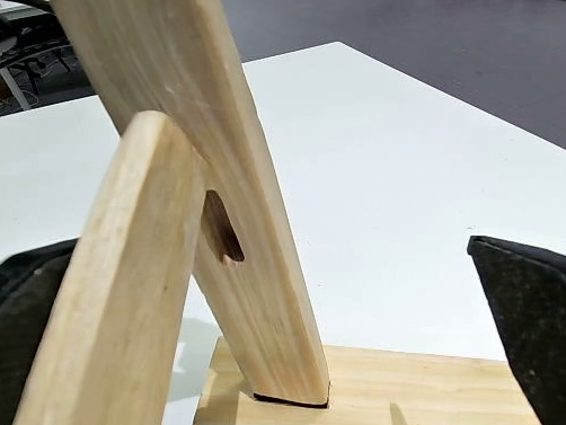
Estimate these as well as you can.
Input: Now find how far the seat board at x=398, y=412 is from the crossbar at x=117, y=311.
A) 0.143 metres
B) 0.075 metres
C) 0.039 metres
Output: A) 0.143 metres
Input: how far the spot at x=551, y=371 from the spot at x=325, y=50
A) 0.280 metres
B) 0.725 metres
C) 0.450 metres
D) 1.166 metres
Output: B) 0.725 metres
Input: Depth reading at the spot at x=325, y=50?
A) 1.124 metres
B) 0.692 metres
Output: B) 0.692 metres
